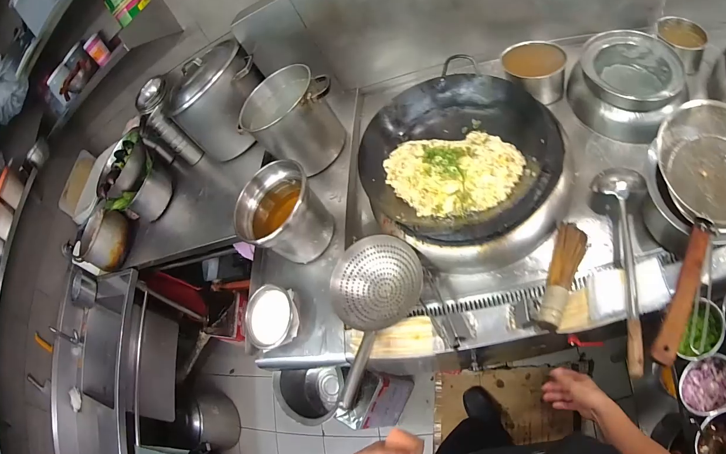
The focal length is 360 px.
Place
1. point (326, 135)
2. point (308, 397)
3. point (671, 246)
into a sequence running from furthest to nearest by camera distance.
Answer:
point (308, 397), point (326, 135), point (671, 246)

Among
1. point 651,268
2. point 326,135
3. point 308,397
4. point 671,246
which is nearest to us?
point 651,268

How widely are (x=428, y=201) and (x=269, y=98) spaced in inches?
24.86

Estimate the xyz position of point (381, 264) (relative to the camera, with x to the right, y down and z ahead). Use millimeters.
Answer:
(44, 91, 897)

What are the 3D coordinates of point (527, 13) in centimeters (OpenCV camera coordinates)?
(50.3, -71.6, 95.6)

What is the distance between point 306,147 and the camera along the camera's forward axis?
3.586 feet

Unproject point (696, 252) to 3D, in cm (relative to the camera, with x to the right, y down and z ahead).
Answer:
(55.4, 5.8, 42.0)

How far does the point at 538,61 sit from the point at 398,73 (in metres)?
0.54

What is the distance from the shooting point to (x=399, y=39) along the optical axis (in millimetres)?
1092

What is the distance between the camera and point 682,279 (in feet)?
1.32

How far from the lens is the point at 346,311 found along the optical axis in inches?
34.12

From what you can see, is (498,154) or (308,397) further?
(308,397)

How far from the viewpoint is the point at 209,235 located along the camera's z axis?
1142 mm

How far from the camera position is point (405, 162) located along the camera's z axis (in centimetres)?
83.8

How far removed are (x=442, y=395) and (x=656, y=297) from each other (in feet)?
3.51

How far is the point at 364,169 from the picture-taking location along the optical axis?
32.94 inches

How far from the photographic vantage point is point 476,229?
0.73 metres

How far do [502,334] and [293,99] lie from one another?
0.89m

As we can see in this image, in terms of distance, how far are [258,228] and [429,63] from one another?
81.1 cm

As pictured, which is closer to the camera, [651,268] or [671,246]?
[651,268]

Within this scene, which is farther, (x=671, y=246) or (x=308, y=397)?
(x=308, y=397)

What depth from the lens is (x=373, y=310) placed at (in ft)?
2.84

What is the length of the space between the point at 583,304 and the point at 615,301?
0.285ft
